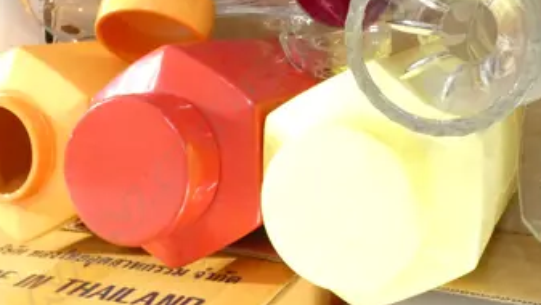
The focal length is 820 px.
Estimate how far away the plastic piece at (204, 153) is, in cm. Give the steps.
Opposite edges: (255, 39), (168, 266)
True span ≈ 16.0 cm
Span in pixels = √((255 - 168)² + (266 - 39)²) = 243 px
Distance = focal length × true span / span in pixels = 820 × 16.0 / 243 = 54.0 cm
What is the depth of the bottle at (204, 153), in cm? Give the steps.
Opposite edges: (258, 39), (169, 266)
True span ≈ 16.0 cm
Span in pixels = √((258 - 169)² + (266 - 39)²) = 244 px
Distance = focal length × true span / span in pixels = 820 × 16.0 / 244 = 53.8 cm
